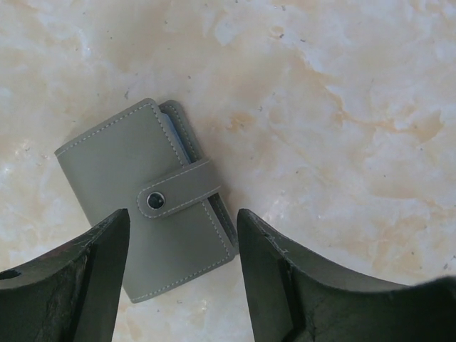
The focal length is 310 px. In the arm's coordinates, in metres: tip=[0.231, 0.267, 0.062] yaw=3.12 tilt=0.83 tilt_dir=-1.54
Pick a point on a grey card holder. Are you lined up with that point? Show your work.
Grey card holder: at (132, 167)
Going straight down, the gripper lands at: (186, 208)
Error right in the picture ≈ -0.031 m
Error up in the picture ≈ 0.022 m
Picture right, in the arm's axes = (cos(yaw), sin(yaw)) = (cos(3.12), sin(3.12)) = (-1.000, 0.022)
Picture up, in the arm's axes = (-sin(yaw), cos(yaw)) = (-0.022, -1.000)
Move = error right × picture right + error up × picture up = -0.031 × (-1.000, 0.022) + 0.022 × (-0.022, -1.000) = (0.031, -0.023) m
New position = tip + move = (0.231, 0.267) + (0.031, -0.023) = (0.262, 0.244) m
Length of the move = √(0.031² + (-0.023)²) = 0.039 m
Lined up (within 0.02 m)? 0.039 ≥ 0.02, so no
